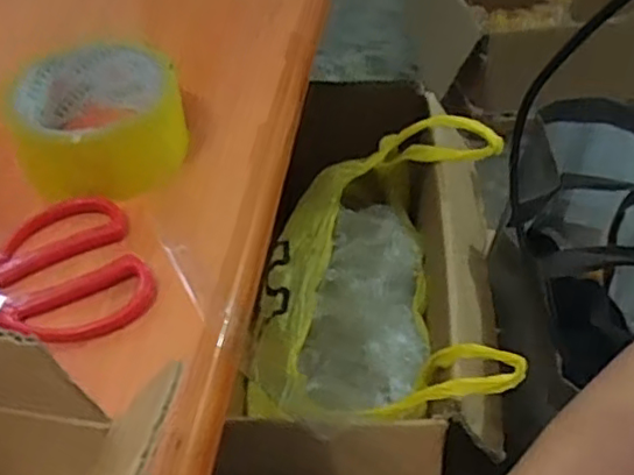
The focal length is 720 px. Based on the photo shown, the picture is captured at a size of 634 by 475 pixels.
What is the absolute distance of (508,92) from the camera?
1.37m

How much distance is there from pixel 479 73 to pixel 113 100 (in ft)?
3.30

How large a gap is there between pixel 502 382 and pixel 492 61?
0.98 metres

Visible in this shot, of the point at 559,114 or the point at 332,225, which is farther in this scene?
the point at 559,114

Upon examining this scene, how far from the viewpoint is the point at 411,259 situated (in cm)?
65.3

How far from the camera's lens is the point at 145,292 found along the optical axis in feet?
1.16

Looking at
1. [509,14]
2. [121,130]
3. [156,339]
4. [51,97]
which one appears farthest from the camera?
[509,14]

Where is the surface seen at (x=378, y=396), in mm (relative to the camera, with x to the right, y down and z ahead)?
(52, 135, 607)

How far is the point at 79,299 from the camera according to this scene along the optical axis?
0.35m

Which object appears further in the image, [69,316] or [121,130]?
[121,130]

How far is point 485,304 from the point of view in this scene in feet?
1.97

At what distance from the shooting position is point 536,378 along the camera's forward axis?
56.7 cm

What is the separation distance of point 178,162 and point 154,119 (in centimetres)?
2.8

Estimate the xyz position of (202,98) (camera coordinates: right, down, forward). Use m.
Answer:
(-0.075, -0.091, 0.469)

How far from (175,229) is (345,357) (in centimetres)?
27.6

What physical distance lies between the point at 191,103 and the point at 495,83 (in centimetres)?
100.6

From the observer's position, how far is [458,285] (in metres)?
0.57

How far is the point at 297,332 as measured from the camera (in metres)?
0.54

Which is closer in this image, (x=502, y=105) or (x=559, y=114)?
(x=559, y=114)

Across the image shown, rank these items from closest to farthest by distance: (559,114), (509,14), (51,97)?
(51,97)
(559,114)
(509,14)

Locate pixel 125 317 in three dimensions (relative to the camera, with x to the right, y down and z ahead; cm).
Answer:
(-9.3, 3.9, 34.7)

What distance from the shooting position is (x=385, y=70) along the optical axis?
5.429ft

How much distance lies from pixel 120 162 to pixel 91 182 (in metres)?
0.02
